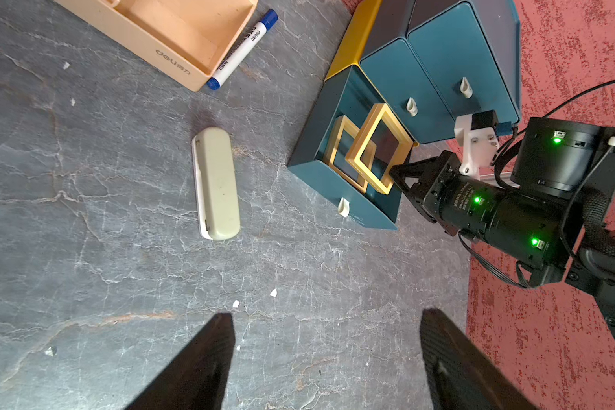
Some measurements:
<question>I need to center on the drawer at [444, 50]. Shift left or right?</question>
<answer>right</answer>
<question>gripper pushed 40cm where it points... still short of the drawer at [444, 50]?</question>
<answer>no</answer>
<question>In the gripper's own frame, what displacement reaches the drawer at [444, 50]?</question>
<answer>right 13.9cm, up 6.8cm, forward 28.2cm</answer>
